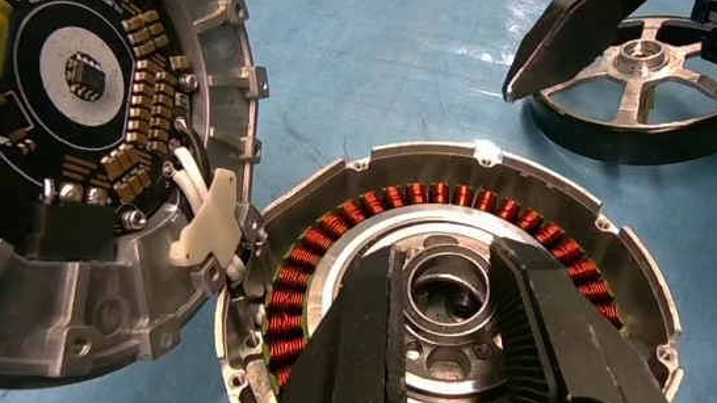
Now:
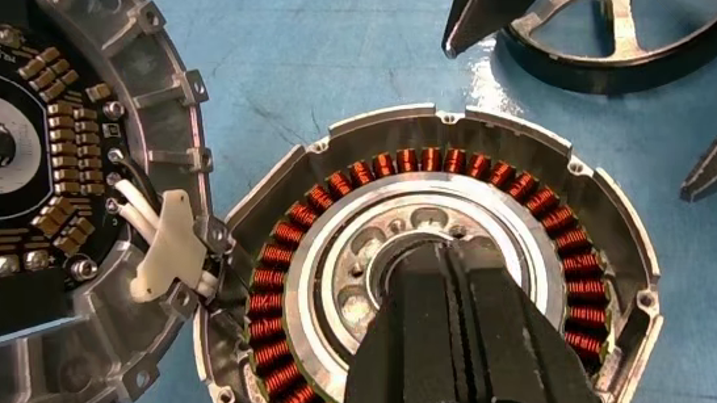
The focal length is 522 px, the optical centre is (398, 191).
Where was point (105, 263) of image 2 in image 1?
[153, 219]
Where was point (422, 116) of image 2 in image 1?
[460, 155]
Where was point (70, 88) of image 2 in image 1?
[158, 51]
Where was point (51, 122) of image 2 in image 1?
[137, 76]
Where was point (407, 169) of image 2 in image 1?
[440, 201]
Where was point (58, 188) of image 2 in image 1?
[129, 136]
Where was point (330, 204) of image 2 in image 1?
[362, 219]
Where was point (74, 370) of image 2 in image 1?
[109, 312]
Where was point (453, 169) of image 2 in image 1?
[484, 208]
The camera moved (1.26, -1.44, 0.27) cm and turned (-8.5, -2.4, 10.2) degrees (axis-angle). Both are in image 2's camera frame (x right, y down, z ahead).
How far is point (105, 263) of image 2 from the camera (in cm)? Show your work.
Match in image 1: (153, 219)
Lens distortion: small
With the camera's turn undone = (153, 219) rotated by (8.5, 2.4, -10.2) degrees = (182, 182)
Shift in y = 182 − 263 = -81 px
Pixels from centre = 182 − 191 = -9 px
Depth = (focal length × move down − pixels from centre × move ahead) / shift = (522 × (-1.44) − (-9) × 0.27) / (-81) = (-751.68 − (-2.43)) / (-81) = -749.25 / (-81) = 9.2 cm
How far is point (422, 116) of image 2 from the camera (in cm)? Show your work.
Match in image 1: (460, 155)
Lens distortion: small
With the camera's turn undone = (460, 155) rotated by (8.5, 2.4, -10.2) degrees = (469, 63)
Shift in y = 63 − 116 = -53 px
Pixels from centre = 63 − 191 = -128 px
Depth = (focal length × move down − pixels from centre × move ahead) / shift = (522 × (-1.44) − (-128) × 0.27) / (-53) = (-751.68 − (-34.56)) / (-53) = -717.12 / (-53) = 13.5 cm
